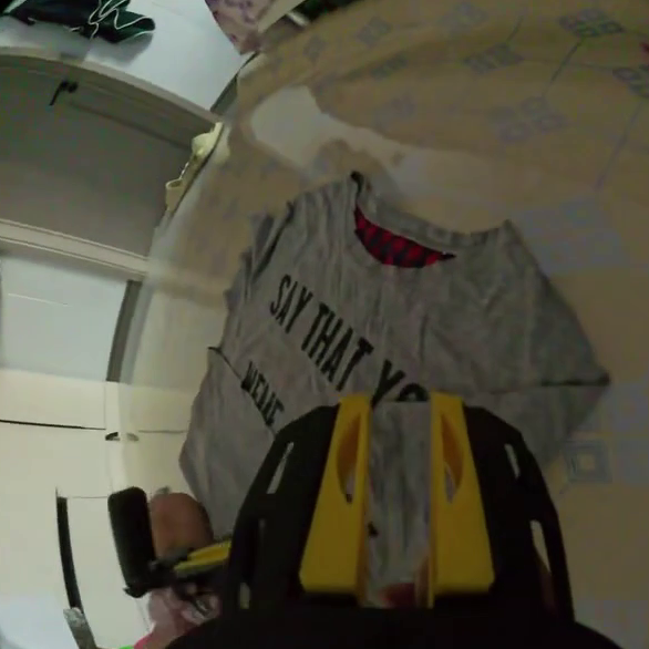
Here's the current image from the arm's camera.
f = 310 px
Query: Give the depth of point <253, 411> relative to the camera. [meters]
Result: Roughly 0.424 meters
Query: Point <218, 147> closer than point <473, 320>?
Result: Nope
Query: Which sits in front relative to the camera, point <519, 306> or point <301, 155>?
Result: Point <519, 306>
Query: How much extra depth does point <291, 154> have over point <383, 424> in meters?
Result: Roughly 0.328 meters
